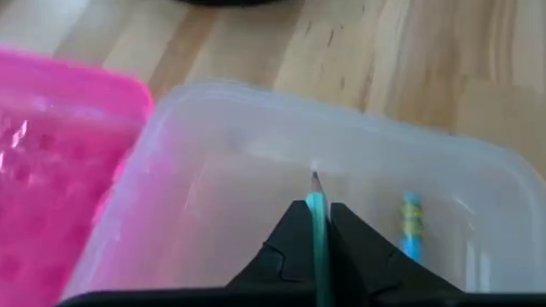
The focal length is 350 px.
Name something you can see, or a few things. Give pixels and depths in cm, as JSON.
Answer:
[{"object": "teal pencil", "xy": [319, 218], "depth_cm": 9.2}, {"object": "pink lid", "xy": [23, 202], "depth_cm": 14.3}, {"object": "open box", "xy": [487, 198], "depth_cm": 13.3}]

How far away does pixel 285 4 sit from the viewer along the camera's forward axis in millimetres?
201

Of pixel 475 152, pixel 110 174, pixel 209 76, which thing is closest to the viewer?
pixel 475 152

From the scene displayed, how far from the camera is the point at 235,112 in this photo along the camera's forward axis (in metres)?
0.138

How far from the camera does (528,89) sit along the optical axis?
16.8 cm

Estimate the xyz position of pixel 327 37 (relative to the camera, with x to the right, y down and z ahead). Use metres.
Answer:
(0.030, -0.063, 0.190)

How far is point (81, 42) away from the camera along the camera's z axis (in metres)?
0.187

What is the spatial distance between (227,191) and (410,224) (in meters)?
0.073

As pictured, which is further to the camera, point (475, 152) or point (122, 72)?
point (122, 72)

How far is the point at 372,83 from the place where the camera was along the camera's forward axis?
17.1cm

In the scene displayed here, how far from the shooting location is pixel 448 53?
0.594ft

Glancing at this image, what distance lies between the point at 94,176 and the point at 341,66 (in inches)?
4.88

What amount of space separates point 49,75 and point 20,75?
1.4 cm

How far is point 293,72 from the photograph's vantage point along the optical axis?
0.576 ft

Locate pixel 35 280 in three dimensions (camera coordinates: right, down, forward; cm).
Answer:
(-8.5, 4.6, 12.9)

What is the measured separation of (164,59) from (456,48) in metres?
0.153

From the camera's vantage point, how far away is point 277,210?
139 millimetres

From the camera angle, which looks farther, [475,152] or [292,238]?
[475,152]
